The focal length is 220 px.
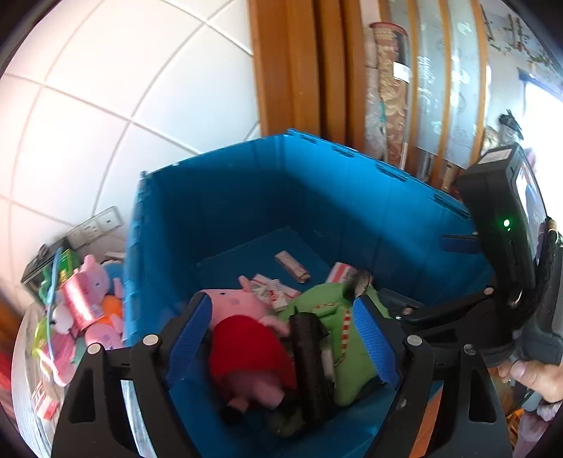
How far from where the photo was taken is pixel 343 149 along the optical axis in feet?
1.227

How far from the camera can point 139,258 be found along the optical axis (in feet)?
0.611

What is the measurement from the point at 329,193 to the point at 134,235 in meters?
0.378

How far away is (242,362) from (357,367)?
0.458 feet

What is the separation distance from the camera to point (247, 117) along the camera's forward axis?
69.3 cm

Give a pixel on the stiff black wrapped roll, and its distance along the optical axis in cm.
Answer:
(311,356), 23.5 cm

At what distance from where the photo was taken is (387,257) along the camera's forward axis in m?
0.360

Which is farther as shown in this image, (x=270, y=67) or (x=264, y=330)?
(x=270, y=67)

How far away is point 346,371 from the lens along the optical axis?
0.226 m

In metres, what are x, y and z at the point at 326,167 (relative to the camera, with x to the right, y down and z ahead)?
(0.097, -0.150, 0.435)

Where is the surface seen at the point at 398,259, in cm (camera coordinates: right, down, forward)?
(20.7, 3.6, 33.6)

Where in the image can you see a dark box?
(39, 271)

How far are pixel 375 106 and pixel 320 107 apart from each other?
1.066 feet

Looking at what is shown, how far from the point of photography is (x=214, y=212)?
21.18 inches

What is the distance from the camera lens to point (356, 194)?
0.384 m

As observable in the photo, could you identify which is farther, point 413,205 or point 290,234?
point 290,234

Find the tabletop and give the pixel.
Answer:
(26, 384)

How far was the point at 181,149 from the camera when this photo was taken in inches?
24.82

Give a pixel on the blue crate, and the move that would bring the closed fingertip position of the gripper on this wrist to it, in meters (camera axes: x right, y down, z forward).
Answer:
(218, 197), offset (-0.155, -0.137, 0.393)

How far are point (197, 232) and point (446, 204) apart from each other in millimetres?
547

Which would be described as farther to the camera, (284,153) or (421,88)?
(421,88)
